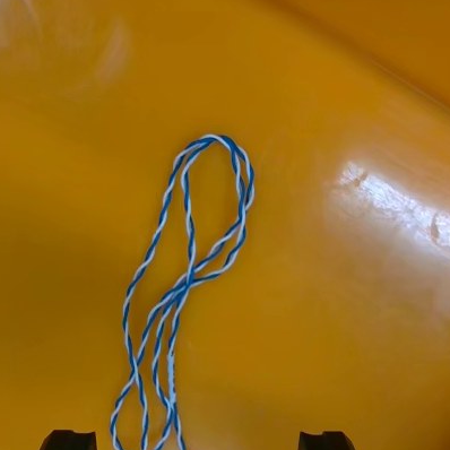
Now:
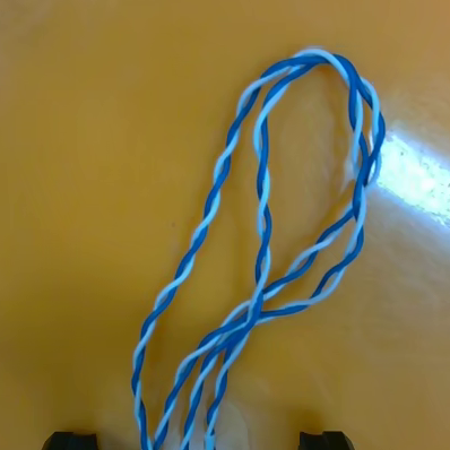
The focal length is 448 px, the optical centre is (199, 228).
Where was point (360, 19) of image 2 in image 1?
[234, 117]
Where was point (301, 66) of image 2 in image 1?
[205, 143]
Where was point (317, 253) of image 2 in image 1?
[223, 243]
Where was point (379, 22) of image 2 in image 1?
[245, 117]
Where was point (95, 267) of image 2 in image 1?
[98, 256]
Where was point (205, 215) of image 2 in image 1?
[159, 224]
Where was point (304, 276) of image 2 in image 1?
[217, 257]
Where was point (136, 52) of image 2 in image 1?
[116, 140]
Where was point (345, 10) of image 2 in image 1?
[226, 113]
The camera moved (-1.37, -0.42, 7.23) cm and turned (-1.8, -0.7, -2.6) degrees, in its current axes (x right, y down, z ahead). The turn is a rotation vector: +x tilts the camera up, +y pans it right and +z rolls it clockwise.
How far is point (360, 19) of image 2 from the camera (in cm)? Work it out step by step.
Same point in image 1: (234, 117)
Lens distortion: small
Without the rotation = (234, 117) rotated by (1.8, 0.7, 2.6) degrees = (245, 104)
Disparity in x = 245 - 360 = -115 px
Pixels from centre = 245 - 199 = 46 px
Depth = (focal length · move right - pixels from centre · move ahead) / disparity = (448 · (-1.37) - 46 · 7.23) / (-115) = (-613.76 - 332.58) / (-115) = -946.34 / (-115) = 8.2 cm
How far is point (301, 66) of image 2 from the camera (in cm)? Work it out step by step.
Same point in image 1: (205, 143)
Lens distortion: small
Without the rotation = (205, 143) rotated by (1.8, 0.7, 2.6) degrees = (215, 129)
Disparity in x = 215 - 301 = -86 px
Pixels from centre = 215 - 199 = 16 px
Depth = (focal length · move right - pixels from centre · move ahead) / disparity = (448 · (-1.37) - 16 · 7.23) / (-86) = (-613.76 - 115.68) / (-86) = -729.44 / (-86) = 8.5 cm
